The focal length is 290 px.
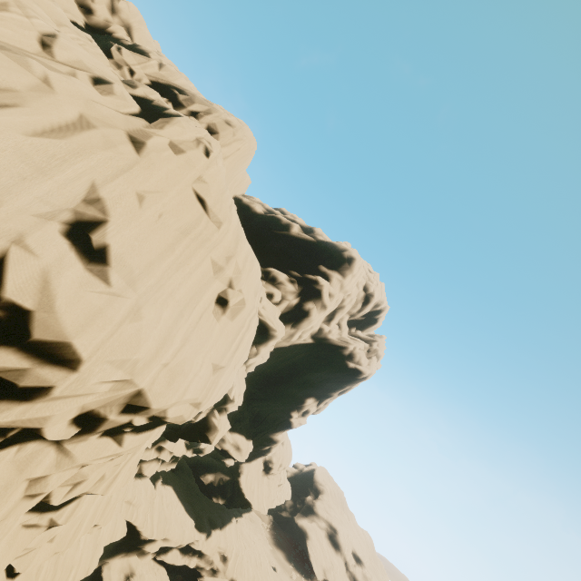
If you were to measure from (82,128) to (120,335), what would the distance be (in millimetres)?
5736

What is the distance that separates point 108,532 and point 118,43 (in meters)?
34.2

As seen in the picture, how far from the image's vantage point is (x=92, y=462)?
963 centimetres

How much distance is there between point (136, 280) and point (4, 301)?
9.97ft

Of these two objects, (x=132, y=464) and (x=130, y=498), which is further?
(x=130, y=498)

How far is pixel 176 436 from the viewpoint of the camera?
68.4 feet

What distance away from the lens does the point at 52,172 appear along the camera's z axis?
23.0ft

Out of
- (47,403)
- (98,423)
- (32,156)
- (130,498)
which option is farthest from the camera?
(130,498)

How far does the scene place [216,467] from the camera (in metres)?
42.6

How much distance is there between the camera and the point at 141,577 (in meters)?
27.2

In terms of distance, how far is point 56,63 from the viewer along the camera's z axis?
972cm

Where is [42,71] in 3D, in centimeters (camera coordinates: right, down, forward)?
(-696, -614, 814)

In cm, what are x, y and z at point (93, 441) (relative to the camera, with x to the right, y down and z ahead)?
(-651, 498, 958)

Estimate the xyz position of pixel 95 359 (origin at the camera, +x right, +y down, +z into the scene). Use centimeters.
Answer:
(-527, 188, 786)

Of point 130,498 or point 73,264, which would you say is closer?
point 73,264

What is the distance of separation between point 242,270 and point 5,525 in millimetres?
10950

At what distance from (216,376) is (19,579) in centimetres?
1149

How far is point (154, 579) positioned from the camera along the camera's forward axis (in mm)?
28375

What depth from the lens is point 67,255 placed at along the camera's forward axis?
7.90 m

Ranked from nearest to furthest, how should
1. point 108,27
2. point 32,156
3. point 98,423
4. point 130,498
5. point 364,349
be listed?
point 32,156, point 98,423, point 108,27, point 130,498, point 364,349

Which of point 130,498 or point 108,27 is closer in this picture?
point 108,27

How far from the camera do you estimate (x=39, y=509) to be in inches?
398

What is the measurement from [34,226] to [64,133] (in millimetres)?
2390
